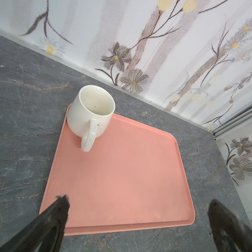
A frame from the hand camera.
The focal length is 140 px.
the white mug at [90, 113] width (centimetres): 8.6
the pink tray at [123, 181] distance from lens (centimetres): 33.6
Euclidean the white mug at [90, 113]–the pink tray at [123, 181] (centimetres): 16.8
